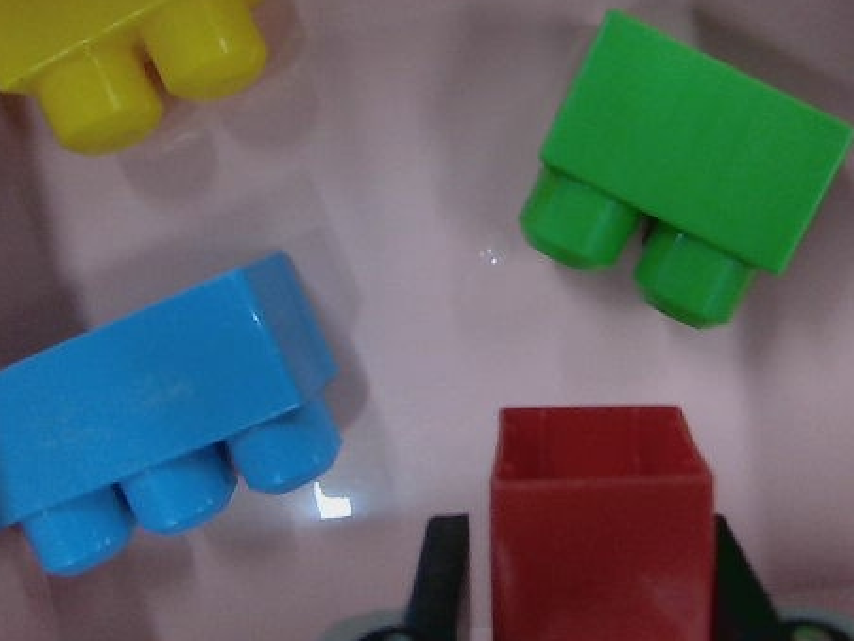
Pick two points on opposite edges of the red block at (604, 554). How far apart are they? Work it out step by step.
Real size ~ 3.3 cm
Edges: (492, 554), (713, 554)
Size in the image = 713 - 492 = 221 px
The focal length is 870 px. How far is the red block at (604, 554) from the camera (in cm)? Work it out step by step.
Depth = focal length * real size / size in the image = 870 * 3.3 / 221 = 13.0 cm
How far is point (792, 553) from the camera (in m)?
0.245
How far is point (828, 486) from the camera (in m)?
0.242
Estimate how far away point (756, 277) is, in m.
0.237
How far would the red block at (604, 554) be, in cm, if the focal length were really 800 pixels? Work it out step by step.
Depth = focal length * real size / size in the image = 800 * 3.3 / 221 = 11.9 cm
